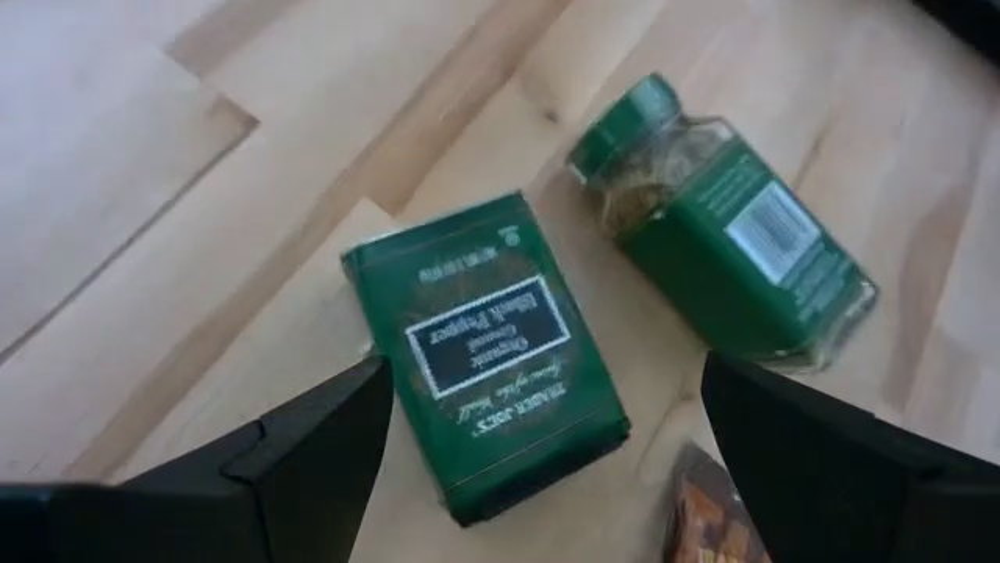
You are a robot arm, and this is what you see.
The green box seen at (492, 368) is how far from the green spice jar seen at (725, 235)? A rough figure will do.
Around 8 centimetres, point to point.

